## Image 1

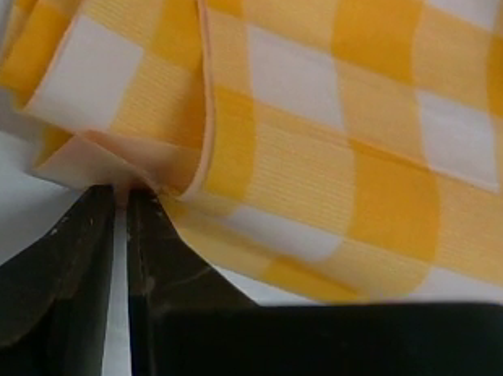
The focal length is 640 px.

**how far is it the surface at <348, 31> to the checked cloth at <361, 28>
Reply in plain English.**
About 0.4 cm, straight-line.

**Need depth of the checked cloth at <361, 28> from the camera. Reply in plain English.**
Roughly 16.9 cm.

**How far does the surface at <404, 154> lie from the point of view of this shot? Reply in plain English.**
Estimated at 16.8 cm.

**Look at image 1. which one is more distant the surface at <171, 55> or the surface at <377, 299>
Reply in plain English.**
It would be the surface at <377, 299>.

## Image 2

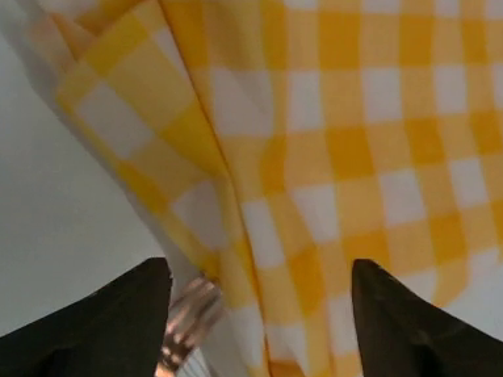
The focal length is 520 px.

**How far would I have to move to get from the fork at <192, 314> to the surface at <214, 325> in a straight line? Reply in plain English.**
It comes to 1.8 cm.

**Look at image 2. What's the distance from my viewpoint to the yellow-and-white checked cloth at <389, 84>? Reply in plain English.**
Estimated at 25.3 cm.

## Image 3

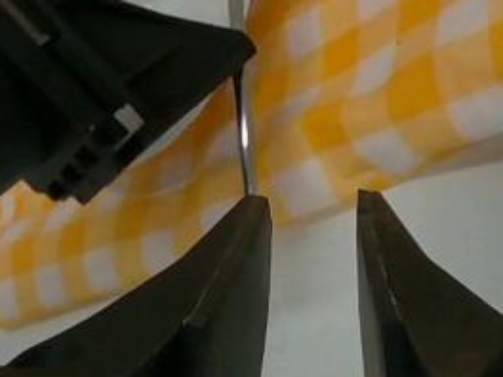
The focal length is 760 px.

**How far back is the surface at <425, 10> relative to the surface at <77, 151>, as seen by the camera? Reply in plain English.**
About 4.8 cm further away.

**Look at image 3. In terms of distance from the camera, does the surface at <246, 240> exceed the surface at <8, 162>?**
nope

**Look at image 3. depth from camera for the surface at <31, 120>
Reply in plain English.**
Roughly 26.4 cm from the viewpoint.

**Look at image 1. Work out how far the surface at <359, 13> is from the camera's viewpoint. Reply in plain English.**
Estimated at 16.9 cm.

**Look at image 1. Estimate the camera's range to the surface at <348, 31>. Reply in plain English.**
Somewhere near 16.7 cm.

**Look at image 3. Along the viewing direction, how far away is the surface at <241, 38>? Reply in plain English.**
32.5 cm, roughly.

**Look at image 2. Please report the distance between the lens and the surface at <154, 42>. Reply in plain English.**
Approximately 18.1 cm.

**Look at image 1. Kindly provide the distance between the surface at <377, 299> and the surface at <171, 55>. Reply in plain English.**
That's roughly 7.8 cm.

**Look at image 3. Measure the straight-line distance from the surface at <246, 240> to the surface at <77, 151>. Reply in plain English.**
I'd say 16.2 cm.

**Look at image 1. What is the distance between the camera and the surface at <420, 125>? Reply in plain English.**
Maybe 17.2 cm.

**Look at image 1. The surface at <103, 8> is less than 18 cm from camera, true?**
yep

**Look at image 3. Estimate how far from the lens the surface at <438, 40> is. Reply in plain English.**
The depth is 30.1 cm.

